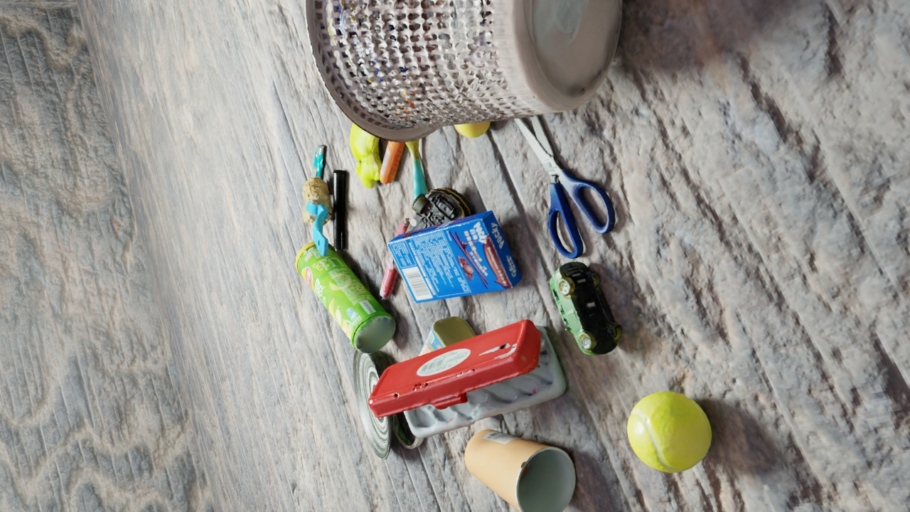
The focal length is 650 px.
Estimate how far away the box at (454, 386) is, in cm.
70.9
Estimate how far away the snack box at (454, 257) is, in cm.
74.5
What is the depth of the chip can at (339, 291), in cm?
101.4
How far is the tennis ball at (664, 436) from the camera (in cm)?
54.0
